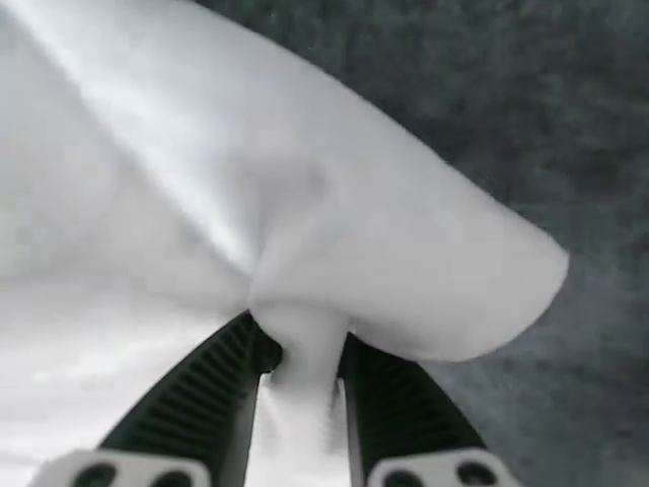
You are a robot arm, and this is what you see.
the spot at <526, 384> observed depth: 15 cm.
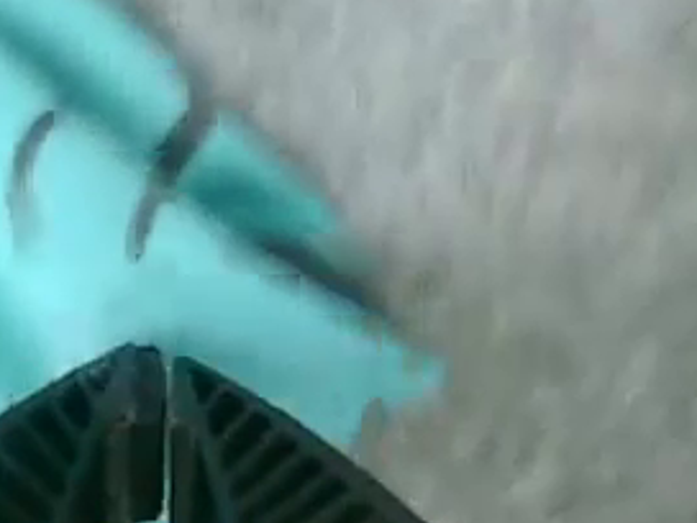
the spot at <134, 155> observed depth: 14 cm.
